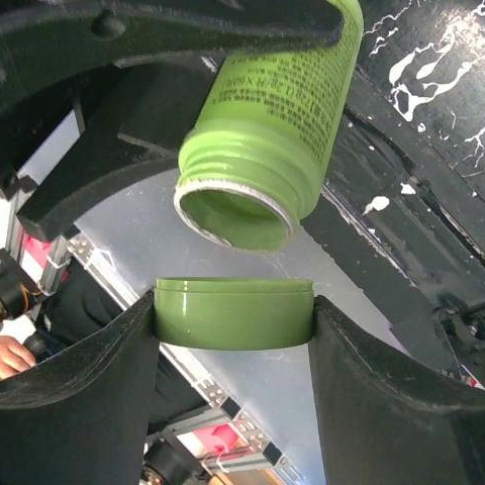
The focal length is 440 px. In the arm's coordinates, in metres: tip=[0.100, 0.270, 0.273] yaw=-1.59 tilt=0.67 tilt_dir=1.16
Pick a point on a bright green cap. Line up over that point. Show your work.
Bright green cap: pixel (233, 314)
Where the gripper would land: (441, 102)
Offset right in the image ≈ 0.016 m (measured parallel to the ground, though from here the point appears left of the landing spot)
Offset up in the image ≈ 0.021 m (measured parallel to the ground, though from here the point appears below the landing spot)
Image right, in the arm's axes = (cos(yaw), sin(yaw)) = (cos(-1.59), sin(-1.59)) = (-0.019, -1.000)
Image up, in the arm's axes = (-sin(yaw), cos(yaw)) = (1.000, -0.019)
Move = offset right × image right + offset up × image up = 0.016 × (-0.019, -1.000) + 0.021 × (1.000, -0.019) = (0.021, -0.016) m
Target = tip + move = (0.100, 0.270) + (0.021, -0.016) = (0.121, 0.254) m
Distance to move = √(0.021² + (-0.016)²) = 0.026 m
Lined up to begin with (within 0.02 m)? 0.026 ≥ 0.02, so no
